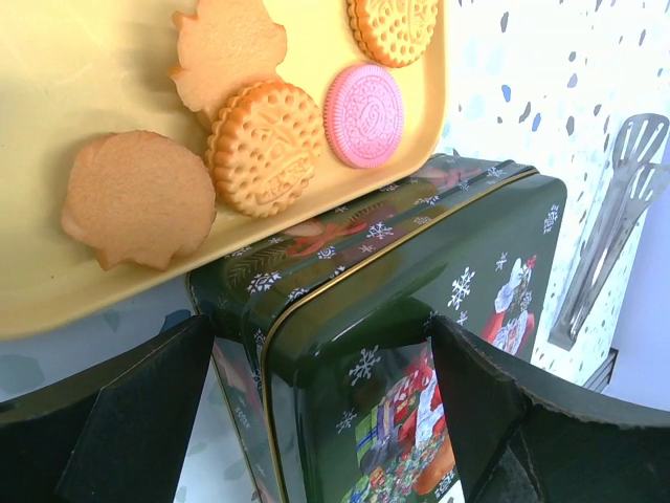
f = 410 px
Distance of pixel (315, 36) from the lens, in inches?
around 6.2 inches
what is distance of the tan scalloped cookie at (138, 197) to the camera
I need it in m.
around 0.111 meters
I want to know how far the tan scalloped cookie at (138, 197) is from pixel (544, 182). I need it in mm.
around 167 millimeters
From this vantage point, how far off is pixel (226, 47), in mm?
around 120 millimeters
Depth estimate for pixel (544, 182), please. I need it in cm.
around 18.6 centimeters
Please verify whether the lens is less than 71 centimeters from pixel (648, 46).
yep
